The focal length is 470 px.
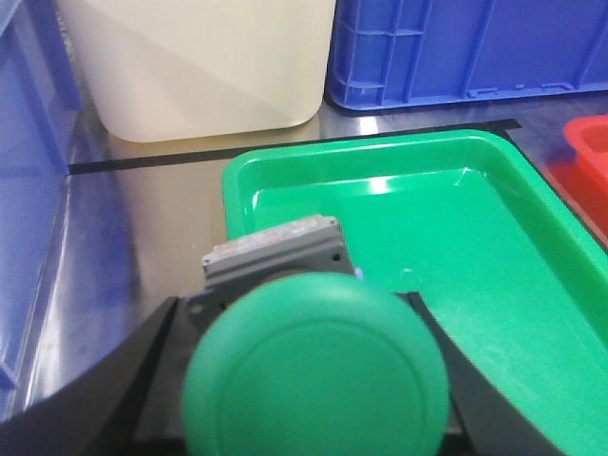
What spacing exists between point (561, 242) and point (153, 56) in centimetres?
35.2

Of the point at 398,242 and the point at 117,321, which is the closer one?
the point at 117,321

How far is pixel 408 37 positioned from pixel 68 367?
0.399m

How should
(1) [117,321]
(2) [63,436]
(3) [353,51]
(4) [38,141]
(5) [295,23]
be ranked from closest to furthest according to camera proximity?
(2) [63,436]
(1) [117,321]
(4) [38,141]
(5) [295,23]
(3) [353,51]

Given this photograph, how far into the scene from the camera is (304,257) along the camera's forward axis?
112mm

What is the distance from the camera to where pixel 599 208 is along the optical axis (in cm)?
40.6

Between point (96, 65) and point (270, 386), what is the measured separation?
0.392 m

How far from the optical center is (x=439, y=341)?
0.308 ft

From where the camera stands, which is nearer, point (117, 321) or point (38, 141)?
point (117, 321)

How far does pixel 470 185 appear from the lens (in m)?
0.422

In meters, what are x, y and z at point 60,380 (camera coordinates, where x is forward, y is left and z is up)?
(0.291, 0.141, -0.106)

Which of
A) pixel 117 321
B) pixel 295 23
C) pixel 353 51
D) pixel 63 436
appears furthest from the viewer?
pixel 353 51

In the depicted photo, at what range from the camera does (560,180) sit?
17.04 inches

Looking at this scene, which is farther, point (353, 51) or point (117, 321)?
point (353, 51)

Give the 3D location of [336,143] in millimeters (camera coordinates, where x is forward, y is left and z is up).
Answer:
(417, -42, 58)

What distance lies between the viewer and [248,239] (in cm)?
12.3

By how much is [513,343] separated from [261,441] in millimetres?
291

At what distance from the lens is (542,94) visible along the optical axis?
0.524 meters

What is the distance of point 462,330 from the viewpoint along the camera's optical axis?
31.9cm

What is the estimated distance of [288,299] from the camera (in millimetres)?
74

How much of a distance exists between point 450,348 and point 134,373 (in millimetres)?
60

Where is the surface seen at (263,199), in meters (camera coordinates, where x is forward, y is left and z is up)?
(0.405, 0.023, 0.007)

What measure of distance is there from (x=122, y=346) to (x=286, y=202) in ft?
1.025
